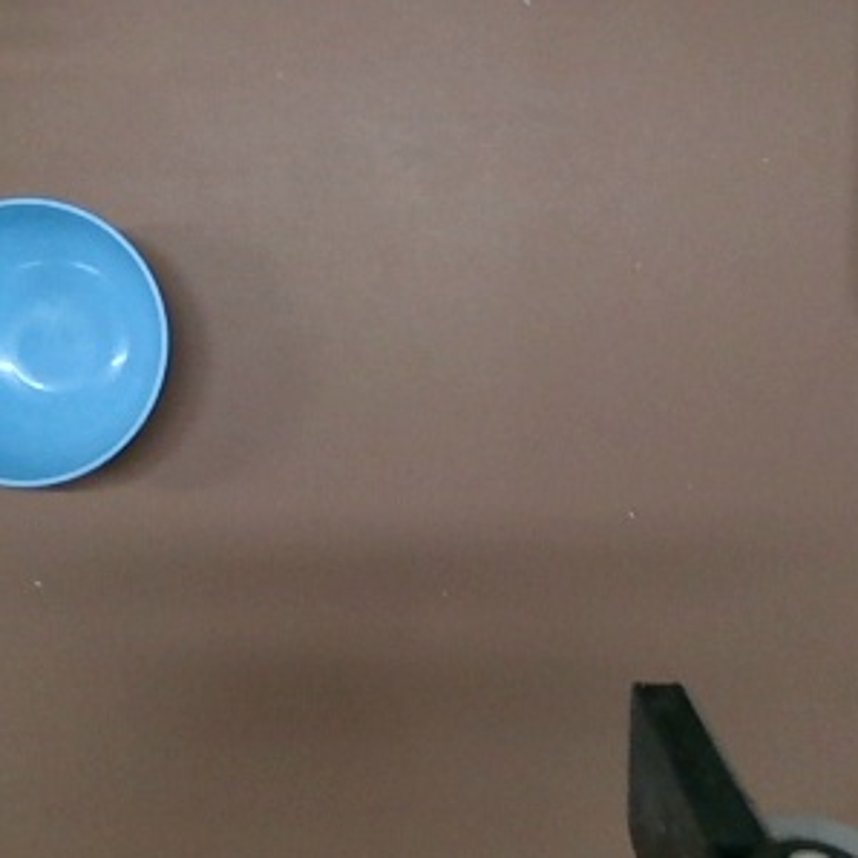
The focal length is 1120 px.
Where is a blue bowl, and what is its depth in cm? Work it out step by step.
Position in the image: (24, 338)
Edges: (25, 200), (25, 485)
Span in the image = 485 − 200 = 285 px
Real span ≈ 13.5 cm
Distance from the camera = focal length × real span / span in the image = 1120 × 13.5 / 285 = 53.1 cm
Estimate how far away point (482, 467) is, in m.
0.562
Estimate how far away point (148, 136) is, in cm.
57.2
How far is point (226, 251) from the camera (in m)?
0.569
